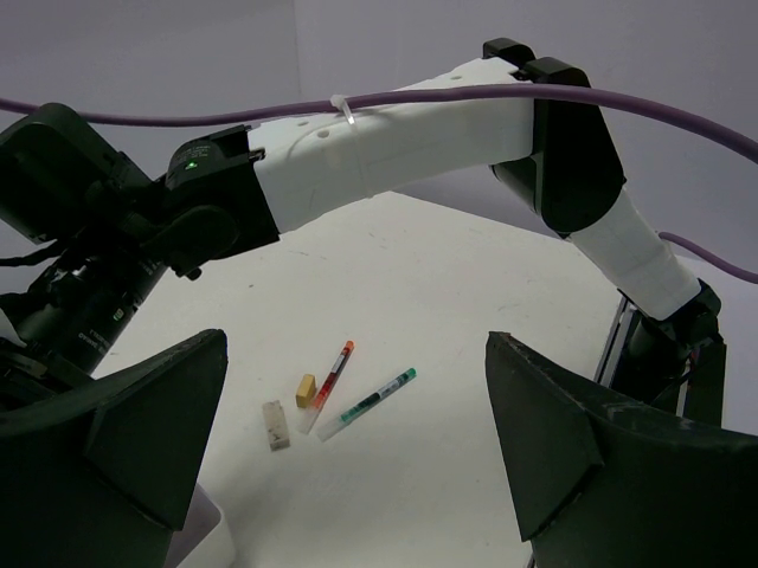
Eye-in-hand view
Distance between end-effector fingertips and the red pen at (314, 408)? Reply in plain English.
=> Right now, the red pen at (314, 408) is 39.8cm from the gripper tips.
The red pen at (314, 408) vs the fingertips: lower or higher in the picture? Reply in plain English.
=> In the picture, the red pen at (314, 408) appears lower than the fingertips.
